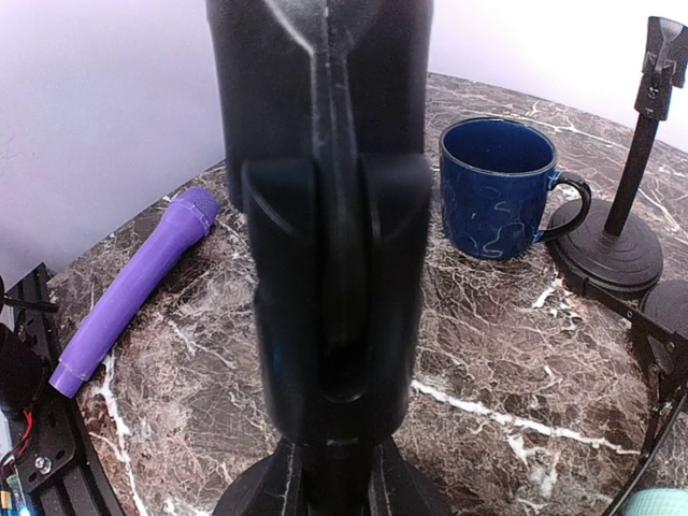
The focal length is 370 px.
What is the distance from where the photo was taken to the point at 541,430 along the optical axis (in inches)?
6.95

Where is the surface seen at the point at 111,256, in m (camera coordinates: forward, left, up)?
(0.367, 0.253, 0.003)

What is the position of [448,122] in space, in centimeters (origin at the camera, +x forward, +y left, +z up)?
(45.3, -15.3, 18.3)

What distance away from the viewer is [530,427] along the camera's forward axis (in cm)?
17.9

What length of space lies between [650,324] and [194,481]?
0.293m

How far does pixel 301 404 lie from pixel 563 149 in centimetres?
45.3

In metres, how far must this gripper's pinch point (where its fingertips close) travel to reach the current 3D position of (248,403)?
0.147

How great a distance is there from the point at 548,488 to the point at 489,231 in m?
0.176

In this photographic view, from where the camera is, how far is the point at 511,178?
0.694 ft

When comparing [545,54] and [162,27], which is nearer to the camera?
[162,27]

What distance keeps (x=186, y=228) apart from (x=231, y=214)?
0.211 feet

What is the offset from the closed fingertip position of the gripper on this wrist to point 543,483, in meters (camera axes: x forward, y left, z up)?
(0.061, -0.115, -0.072)

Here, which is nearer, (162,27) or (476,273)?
(476,273)

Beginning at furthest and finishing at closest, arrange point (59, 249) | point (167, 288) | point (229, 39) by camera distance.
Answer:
point (59, 249), point (167, 288), point (229, 39)

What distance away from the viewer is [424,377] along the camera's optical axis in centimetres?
21.8

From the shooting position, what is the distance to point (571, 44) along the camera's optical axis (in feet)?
1.367

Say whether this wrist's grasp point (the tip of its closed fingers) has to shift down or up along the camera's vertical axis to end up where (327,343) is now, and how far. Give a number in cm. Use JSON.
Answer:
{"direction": "up", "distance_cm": 4.0}

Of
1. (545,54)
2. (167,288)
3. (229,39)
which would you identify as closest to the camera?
(229,39)

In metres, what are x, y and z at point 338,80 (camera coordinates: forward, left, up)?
(0.045, -0.001, 0.024)

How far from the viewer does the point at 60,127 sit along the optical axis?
0.342 meters

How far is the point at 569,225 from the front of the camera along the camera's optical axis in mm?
231

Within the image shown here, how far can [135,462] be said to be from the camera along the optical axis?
7.76 inches

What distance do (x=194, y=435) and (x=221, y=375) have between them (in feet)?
0.157

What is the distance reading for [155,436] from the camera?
0.210m

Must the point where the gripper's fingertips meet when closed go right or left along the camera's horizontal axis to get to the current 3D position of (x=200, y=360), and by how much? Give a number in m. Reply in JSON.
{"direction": "left", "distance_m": 0.099}

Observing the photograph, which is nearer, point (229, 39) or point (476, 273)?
point (229, 39)

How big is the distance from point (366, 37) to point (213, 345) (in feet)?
0.835
